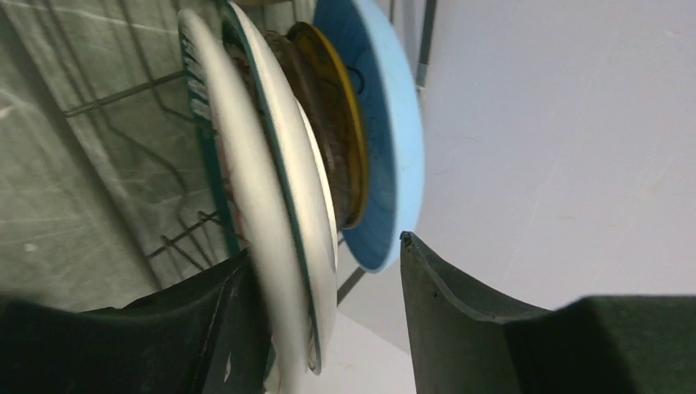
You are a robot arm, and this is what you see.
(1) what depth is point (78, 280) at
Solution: roughly 9.0 in
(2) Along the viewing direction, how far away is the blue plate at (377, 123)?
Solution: roughly 7.1 in
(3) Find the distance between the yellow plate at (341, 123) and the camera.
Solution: roughly 7.8 in
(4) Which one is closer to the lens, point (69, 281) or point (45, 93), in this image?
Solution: point (45, 93)
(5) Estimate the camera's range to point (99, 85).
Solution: roughly 7.9 in
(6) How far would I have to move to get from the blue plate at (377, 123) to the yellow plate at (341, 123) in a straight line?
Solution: roughly 1.1 in
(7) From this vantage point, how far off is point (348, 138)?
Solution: roughly 7.9 in
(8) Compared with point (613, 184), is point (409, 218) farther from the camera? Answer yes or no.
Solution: no
